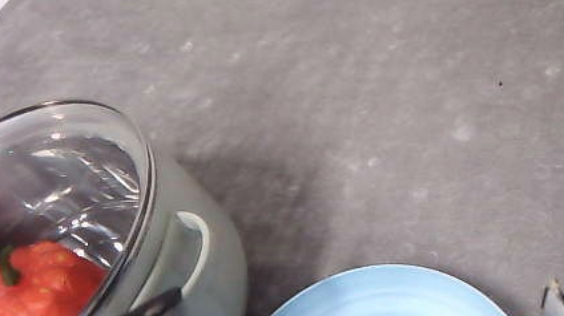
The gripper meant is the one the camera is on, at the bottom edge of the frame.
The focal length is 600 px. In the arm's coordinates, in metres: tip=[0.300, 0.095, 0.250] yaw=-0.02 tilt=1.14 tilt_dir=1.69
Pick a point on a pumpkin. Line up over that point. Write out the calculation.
Pumpkin: at (28, 296)
Where the gripper would land: below the image
Gap right in the image ≈ -0.246 m
Gap up in the image ≈ 0.124 m
Image right, in the arm's axes = (cos(yaw), sin(yaw)) = (cos(-0.02), sin(-0.02)) = (1.000, -0.020)
Image up, in the arm's axes = (-sin(yaw), cos(yaw)) = (0.020, 1.000)
Move = gap right × image right + gap up × image up = -0.246 × (1.000, -0.020) + 0.124 × (0.020, 1.000) = (-0.244, 0.129) m
Target = tip + move = (0.300, 0.095) + (-0.244, 0.129) = (0.056, 0.224) m
Length of the move = √((-0.244)² + 0.129²) = 0.276 m
Lined up to begin with (within 0.02 m)? 0.276 ≥ 0.02, so no
